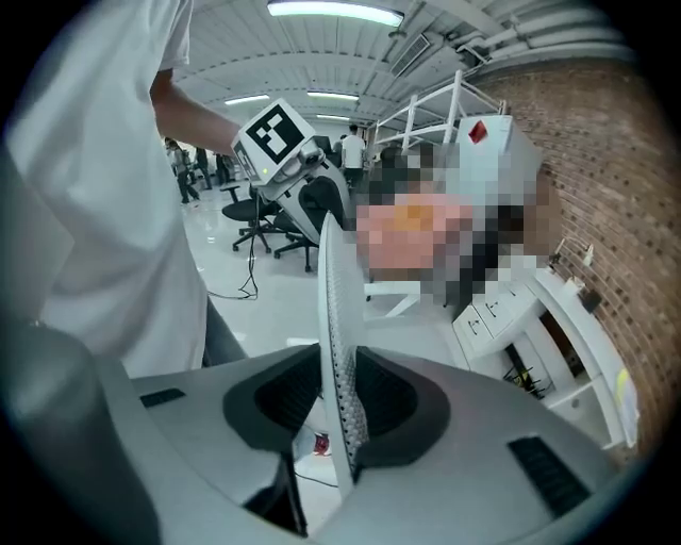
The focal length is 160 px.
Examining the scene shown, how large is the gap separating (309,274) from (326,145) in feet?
4.003

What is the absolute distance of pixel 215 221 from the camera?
6.850 ft

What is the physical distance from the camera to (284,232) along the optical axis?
75.01 inches

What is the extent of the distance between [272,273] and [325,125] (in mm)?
5527

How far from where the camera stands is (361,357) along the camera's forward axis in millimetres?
97

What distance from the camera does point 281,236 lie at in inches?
74.26

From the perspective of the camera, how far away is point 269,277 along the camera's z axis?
1.344 meters

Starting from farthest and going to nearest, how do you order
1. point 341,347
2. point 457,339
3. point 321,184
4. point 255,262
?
1. point 255,262
2. point 457,339
3. point 321,184
4. point 341,347

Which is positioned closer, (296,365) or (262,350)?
(296,365)

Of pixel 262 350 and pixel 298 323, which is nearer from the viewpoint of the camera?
pixel 262 350

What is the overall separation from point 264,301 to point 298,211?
1.107 meters

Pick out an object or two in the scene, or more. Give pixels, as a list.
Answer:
- desk (532, 310)

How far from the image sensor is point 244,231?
181.4cm

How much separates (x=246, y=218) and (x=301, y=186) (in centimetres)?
144.7

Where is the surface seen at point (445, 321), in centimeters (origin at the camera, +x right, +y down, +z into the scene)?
(86.3, 44.8, 115.8)

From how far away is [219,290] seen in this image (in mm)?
1150

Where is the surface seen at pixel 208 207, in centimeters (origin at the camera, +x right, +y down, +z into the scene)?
(-266.9, -122.2, 258.6)

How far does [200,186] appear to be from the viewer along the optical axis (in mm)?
3203
